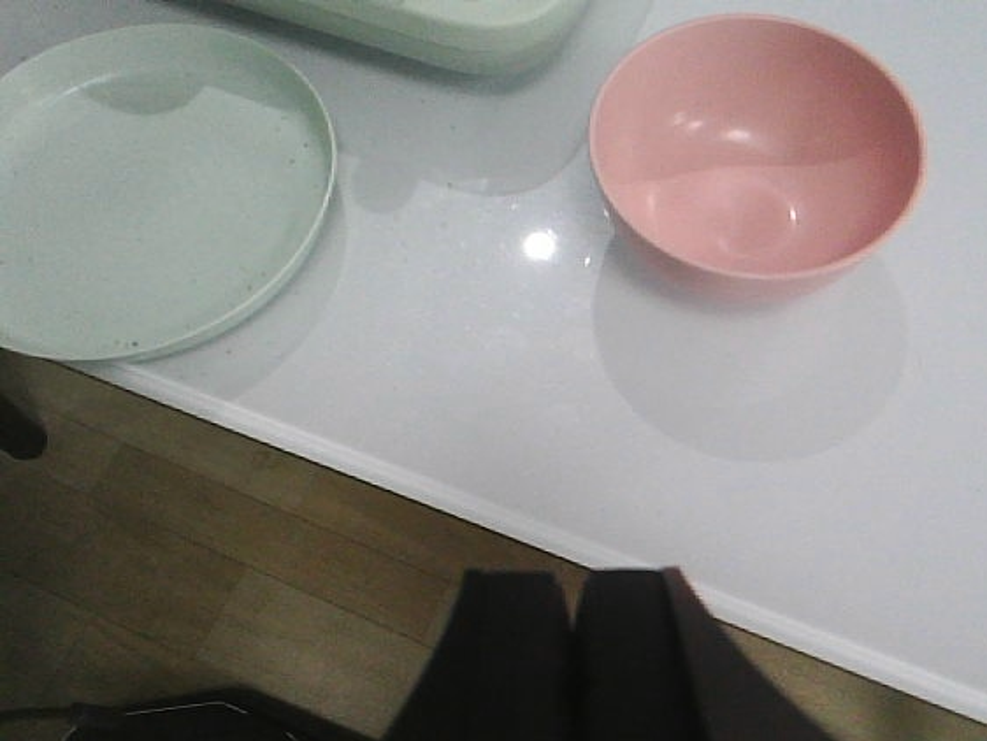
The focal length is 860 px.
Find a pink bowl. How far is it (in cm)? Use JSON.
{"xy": [759, 150], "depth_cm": 40.0}
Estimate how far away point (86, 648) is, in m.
1.06
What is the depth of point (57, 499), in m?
1.15
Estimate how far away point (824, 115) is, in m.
0.39
